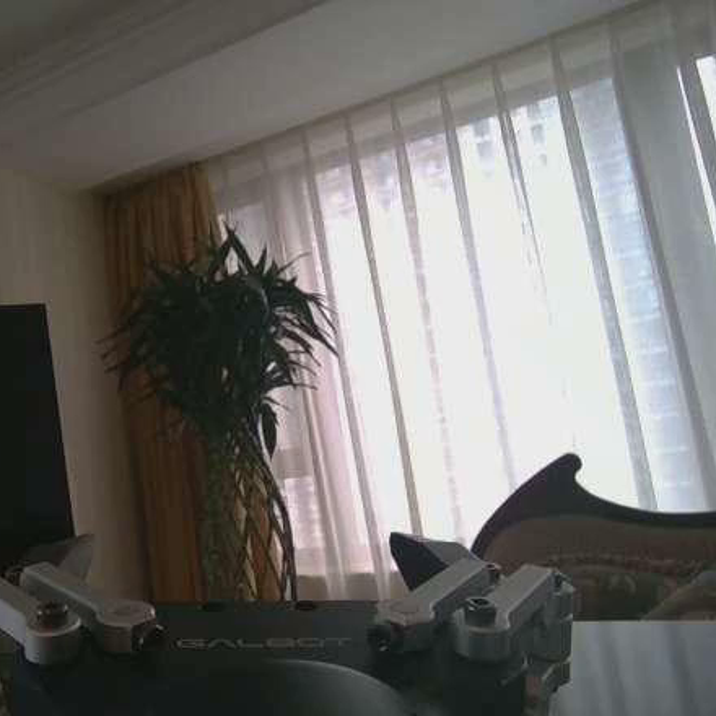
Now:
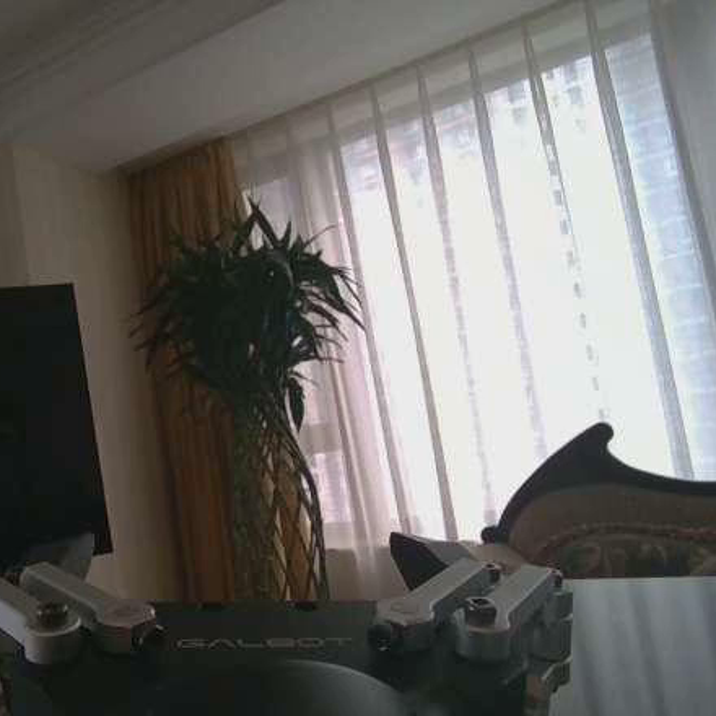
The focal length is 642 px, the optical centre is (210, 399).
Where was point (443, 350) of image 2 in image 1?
[414, 377]
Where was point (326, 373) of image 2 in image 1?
[299, 399]
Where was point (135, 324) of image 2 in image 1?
[108, 347]
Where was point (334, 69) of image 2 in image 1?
[310, 98]
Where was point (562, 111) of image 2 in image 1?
[527, 146]
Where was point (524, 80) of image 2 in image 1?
[494, 116]
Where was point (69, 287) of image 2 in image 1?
[41, 308]
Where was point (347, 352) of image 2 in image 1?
[320, 378]
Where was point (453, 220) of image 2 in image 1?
[424, 249]
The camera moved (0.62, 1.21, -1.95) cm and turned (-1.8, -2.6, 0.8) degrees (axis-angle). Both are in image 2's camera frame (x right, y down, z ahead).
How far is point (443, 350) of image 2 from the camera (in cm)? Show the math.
Same point in image 1: (414, 377)
Lens distortion: small
Corrected for the turn = (414, 377) rotated by (1.8, 2.6, -0.8) degrees = (446, 353)
Shift in x = 446 − 443 = 3 px, too small to triangulate
Estimated depth ≈ 241.4 cm
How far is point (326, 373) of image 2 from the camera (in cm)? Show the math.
Same point in image 1: (299, 399)
Lens distortion: small
Corrected for the turn = (299, 399) rotated by (1.8, 2.6, -0.8) degrees = (329, 377)
Shift in y = 377 − 373 = 4 px, too small to triangulate
Estimated depth ≈ 266.0 cm
